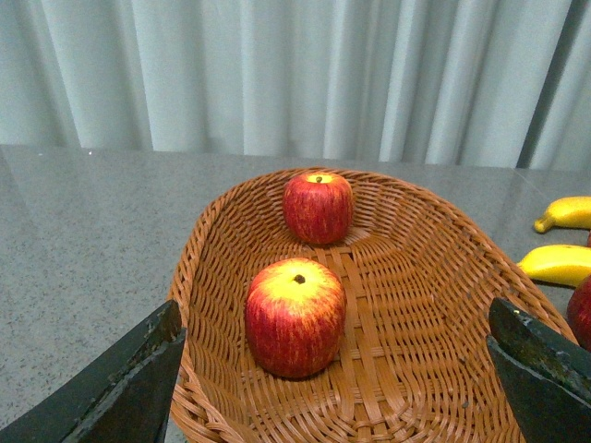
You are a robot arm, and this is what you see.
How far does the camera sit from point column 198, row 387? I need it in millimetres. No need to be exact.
171 millimeters
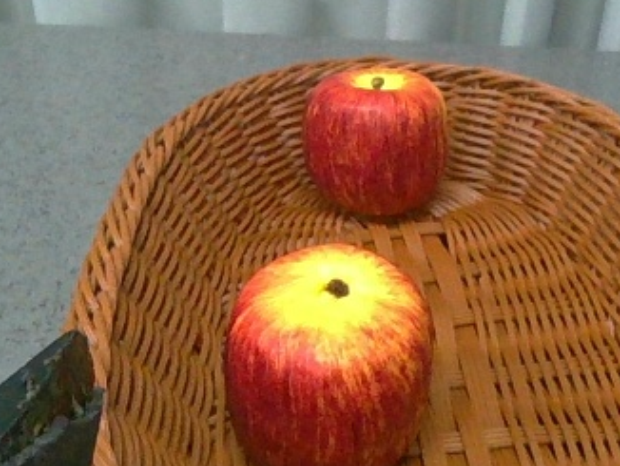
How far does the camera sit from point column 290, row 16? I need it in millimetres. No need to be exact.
651 millimeters
